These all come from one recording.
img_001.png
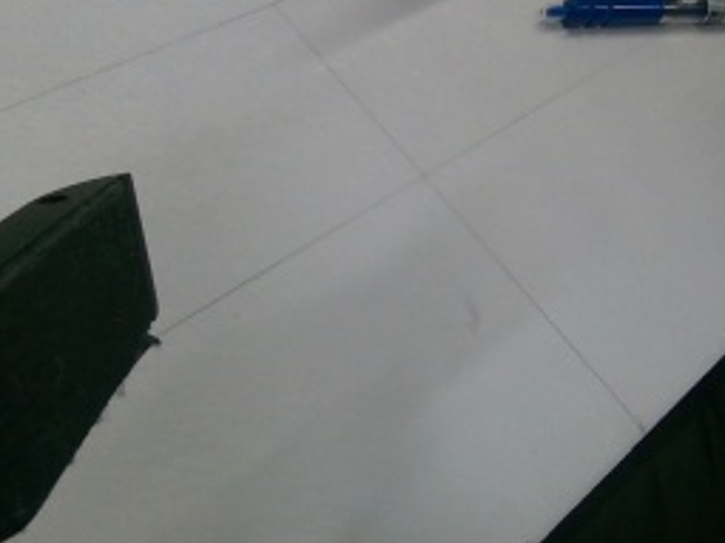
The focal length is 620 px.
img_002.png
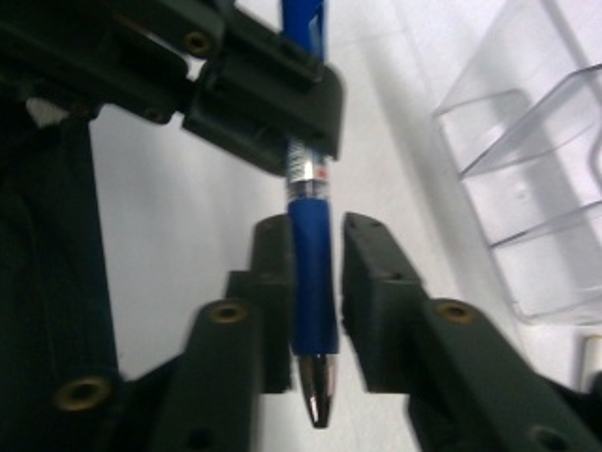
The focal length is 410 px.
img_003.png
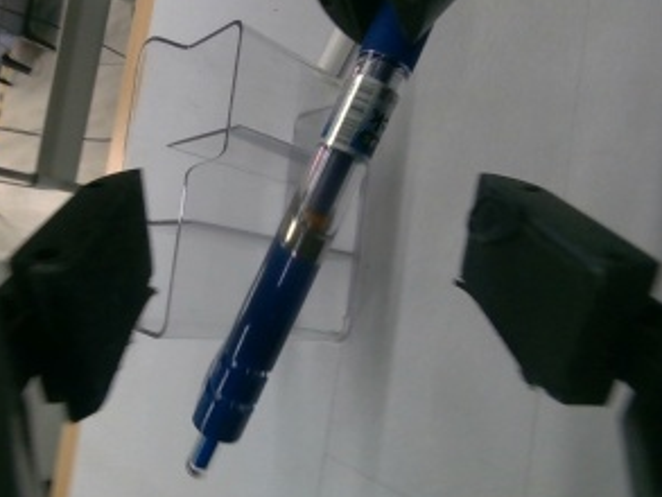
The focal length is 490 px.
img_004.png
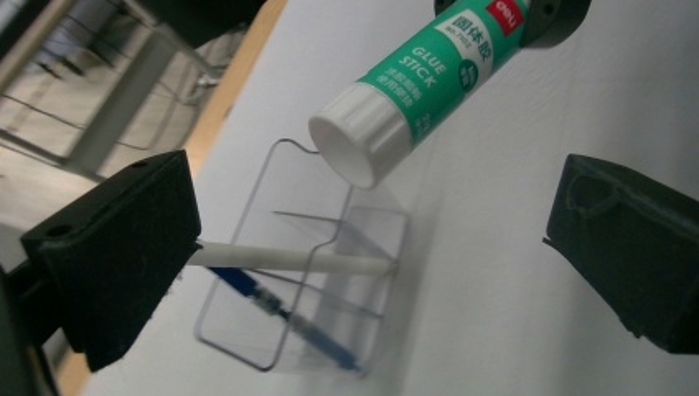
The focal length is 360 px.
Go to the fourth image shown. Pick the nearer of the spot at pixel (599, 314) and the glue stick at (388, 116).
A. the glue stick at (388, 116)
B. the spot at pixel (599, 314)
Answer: A.
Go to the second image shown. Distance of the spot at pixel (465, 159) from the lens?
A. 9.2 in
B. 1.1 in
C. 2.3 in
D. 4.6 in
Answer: A.
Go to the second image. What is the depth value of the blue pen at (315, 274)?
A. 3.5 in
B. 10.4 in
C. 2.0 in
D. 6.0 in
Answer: A.
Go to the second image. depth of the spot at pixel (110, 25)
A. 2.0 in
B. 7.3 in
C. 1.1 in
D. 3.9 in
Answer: D.
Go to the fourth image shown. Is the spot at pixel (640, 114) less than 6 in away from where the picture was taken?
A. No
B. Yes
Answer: A.
